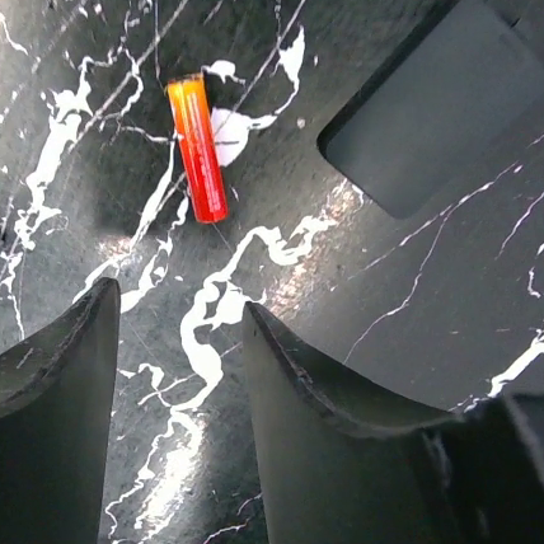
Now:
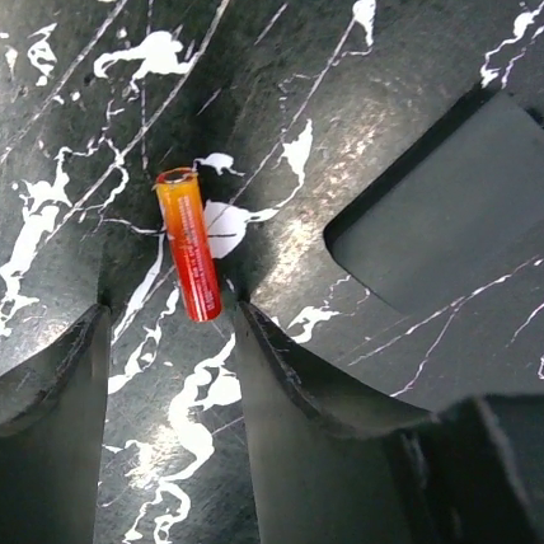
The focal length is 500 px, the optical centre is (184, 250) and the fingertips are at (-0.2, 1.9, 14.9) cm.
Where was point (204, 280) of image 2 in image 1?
[211, 180]
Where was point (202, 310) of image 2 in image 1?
[210, 209]
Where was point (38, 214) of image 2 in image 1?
[63, 123]
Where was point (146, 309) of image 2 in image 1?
[159, 219]
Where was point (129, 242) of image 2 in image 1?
[143, 150]
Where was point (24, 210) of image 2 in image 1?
[51, 119]
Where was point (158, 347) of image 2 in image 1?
[169, 260]
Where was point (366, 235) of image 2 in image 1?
[357, 136]
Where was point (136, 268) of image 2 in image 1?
[149, 177]
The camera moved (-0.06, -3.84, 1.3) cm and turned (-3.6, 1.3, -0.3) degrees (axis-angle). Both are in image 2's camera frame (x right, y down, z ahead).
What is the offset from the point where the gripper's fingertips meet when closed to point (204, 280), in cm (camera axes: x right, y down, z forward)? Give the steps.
In image 1: (211, 180)
Lens distortion: small
Corrected for the turn = (211, 180) rotated by (3.6, -1.3, 0.3) degrees = (200, 148)
Shift in y = 148 - 280 = -132 px
Pixels from centre = 148 - 250 = -102 px
Depth = (focal length * move down - pixels from centre * move ahead) / shift = (500 * (-3.84) - (-102) * 1.3) / (-132) = (-1920 - (-132.6)) / (-132) = -1787.4 / (-132) = 13.5 cm
Right of the camera = (x - centre x) * depth / focal length = (204 - 184) * 13.5 / 500 = 0.5 cm
Down from the camera = (y - centre y) * depth / focal length = (280 - 250) * 13.5 / 500 = 0.8 cm
Offset = (right, down, depth) - fingertips = (0.5, 0.8, 13.5) - (-0.2, 1.9, 14.9) = (0.7, -1.1, -1.4) cm
If I closed now, would that point be between the fingertips? maybe
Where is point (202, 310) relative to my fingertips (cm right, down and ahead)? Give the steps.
In image 1: (210, 209)
Lens distortion: small
Corrected for the turn = (210, 209) rotated by (3.6, -1.3, 0.3) degrees = (199, 177)
Shift in y = 177 - 310 = -133 px
Pixels from centre = 177 - 250 = -73 px
Depth = (focal length * move down - pixels from centre * move ahead) / shift = (500 * (-3.84) - (-73) * 1.3) / (-133) = (-1920 - (-94.9)) / (-133) = -1825.1 / (-133) = 13.7 cm
Right of the camera = (x - centre x) * depth / focal length = (202 - 184) * 13.7 / 500 = 0.5 cm
Down from the camera = (y - centre y) * depth / focal length = (310 - 250) * 13.7 / 500 = 1.6 cm
Offset = (right, down, depth) - fingertips = (0.5, 1.6, 13.7) - (-0.2, 1.9, 14.9) = (0.7, -0.3, -1.2) cm
If I closed now, would that point be between the fingertips? maybe
